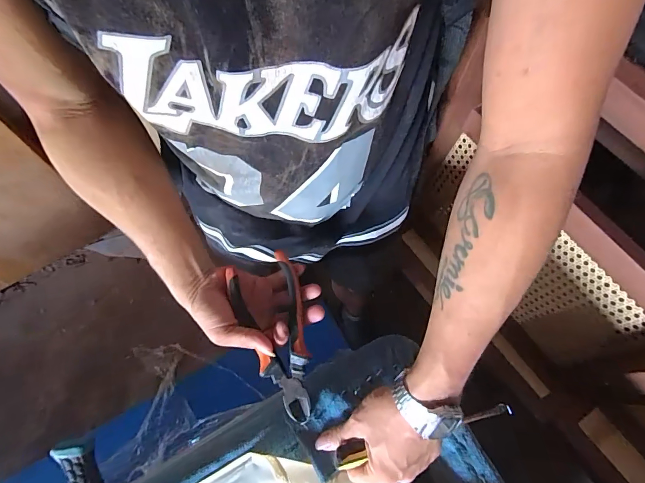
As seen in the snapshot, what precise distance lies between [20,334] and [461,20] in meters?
1.50

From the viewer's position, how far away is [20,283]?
4.023ft

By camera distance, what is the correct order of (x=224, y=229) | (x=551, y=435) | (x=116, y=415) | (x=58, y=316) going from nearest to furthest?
(x=224, y=229) < (x=551, y=435) < (x=116, y=415) < (x=58, y=316)

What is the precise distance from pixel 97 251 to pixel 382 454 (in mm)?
1300

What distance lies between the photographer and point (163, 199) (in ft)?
1.21

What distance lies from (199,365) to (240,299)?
85.6cm

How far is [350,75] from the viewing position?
8.59 inches

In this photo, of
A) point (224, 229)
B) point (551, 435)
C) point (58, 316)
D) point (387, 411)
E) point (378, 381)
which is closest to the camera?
point (387, 411)

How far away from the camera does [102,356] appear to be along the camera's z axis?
1167mm

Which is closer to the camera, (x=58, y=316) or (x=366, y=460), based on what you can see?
(x=366, y=460)

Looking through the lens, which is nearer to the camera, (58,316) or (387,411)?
(387,411)

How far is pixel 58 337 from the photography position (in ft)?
3.91

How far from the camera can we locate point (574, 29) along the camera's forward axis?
0.581ft

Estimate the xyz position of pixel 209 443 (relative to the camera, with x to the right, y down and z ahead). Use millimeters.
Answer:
(-312, 560, 1006)

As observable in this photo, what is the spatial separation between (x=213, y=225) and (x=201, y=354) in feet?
2.37

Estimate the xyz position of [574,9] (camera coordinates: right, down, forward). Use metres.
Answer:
(0.120, -0.110, 0.173)

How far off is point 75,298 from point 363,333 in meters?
0.98

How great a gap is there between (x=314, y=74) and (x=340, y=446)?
321mm

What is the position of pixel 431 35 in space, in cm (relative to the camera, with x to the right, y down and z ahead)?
(8.4, -15.8, 27.9)

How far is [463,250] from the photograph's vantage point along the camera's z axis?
0.27 metres

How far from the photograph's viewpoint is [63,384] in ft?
3.72

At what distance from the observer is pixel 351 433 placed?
335 millimetres
